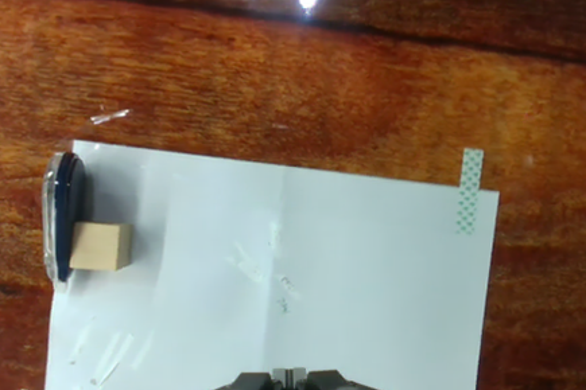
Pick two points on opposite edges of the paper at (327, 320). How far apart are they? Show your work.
Actual size ~ 28.9 cm
Endpoints: (68, 290), (480, 339)
Apparent size = sqrt((480 - 68)**2 + (339 - 290)**2) = 415 px
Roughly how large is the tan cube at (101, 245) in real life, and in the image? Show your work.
Actual size ~ 3.6 cm
Endpoints: (73, 245), (130, 247)
Apparent size = sqrt((130 - 73)**2 + (247 - 245)**2) = 57 px
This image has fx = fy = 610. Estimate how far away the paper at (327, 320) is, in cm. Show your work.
Depth = focal length * actual size / apparent size = 610 * 28.9 / 415 = 42.5 cm
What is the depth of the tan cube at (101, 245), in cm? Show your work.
Depth = focal length * actual size / apparent size = 610 * 3.6 / 57 = 38.5 cm
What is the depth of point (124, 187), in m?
0.425
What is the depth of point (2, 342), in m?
0.428
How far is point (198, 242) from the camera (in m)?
0.425
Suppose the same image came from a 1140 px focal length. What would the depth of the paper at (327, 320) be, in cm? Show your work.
Depth = focal length * actual size / apparent size = 1140 * 28.9 / 415 = 79.4 cm
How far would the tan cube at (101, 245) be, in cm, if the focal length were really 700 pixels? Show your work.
Depth = focal length * actual size / apparent size = 700 * 3.6 / 57 = 44.2 cm
